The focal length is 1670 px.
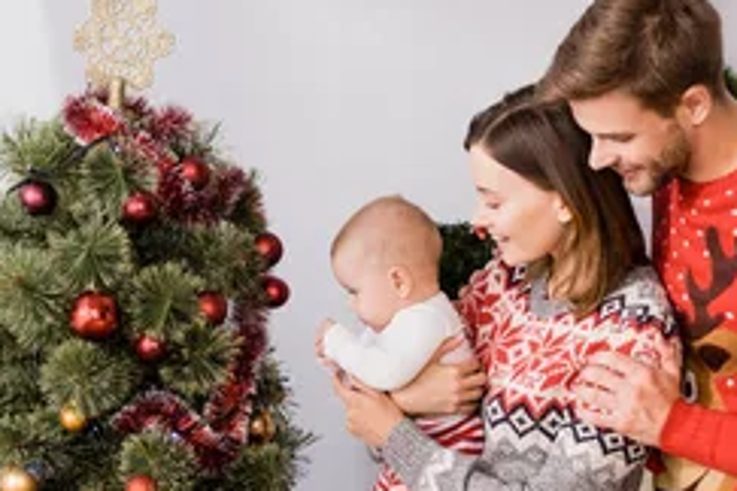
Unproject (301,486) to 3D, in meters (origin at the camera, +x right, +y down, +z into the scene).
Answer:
(-0.12, 0.43, 2.96)

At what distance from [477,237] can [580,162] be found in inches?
32.4

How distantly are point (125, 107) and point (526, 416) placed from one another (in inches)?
26.0

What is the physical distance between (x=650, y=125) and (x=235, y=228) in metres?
0.58

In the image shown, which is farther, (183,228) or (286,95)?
(286,95)

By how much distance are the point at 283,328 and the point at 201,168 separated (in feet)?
3.08

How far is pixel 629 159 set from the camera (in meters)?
1.74

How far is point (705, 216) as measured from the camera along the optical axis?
1787 mm

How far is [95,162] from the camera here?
1.99m

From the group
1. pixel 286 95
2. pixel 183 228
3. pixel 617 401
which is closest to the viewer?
pixel 617 401

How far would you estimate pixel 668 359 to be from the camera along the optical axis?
5.71 feet

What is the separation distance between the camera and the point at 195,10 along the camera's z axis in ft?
9.60

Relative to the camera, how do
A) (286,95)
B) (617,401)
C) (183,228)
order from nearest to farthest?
(617,401) < (183,228) < (286,95)

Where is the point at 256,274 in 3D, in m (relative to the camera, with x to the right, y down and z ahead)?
(-0.14, 0.04, 2.10)

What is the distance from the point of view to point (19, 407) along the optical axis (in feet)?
6.52

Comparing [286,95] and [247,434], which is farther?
[286,95]

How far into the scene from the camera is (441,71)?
2973 mm

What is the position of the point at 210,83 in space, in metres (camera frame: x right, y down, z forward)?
(-0.27, -0.28, 2.93)

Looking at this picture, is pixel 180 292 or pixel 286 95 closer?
pixel 180 292

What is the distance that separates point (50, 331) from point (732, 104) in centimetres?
82

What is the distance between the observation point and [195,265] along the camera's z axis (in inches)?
79.9

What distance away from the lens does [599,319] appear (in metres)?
1.77

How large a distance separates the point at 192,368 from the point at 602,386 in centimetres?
51
